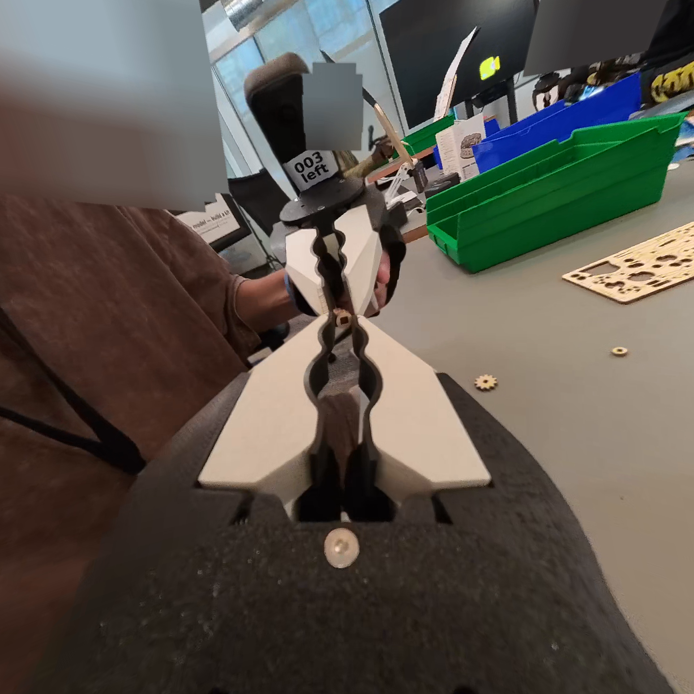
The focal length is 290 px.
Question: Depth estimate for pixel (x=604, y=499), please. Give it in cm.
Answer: Roughly 17.5 cm.

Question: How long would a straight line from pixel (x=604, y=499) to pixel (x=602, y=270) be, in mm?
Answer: Approximately 290 mm.

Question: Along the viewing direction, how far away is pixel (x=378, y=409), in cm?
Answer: Depth: 8.2 cm.

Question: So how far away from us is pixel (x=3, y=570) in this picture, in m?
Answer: 0.133 m.

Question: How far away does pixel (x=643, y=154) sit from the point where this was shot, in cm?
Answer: It's about 37.4 cm away.

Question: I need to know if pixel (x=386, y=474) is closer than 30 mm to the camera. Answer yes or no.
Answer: no

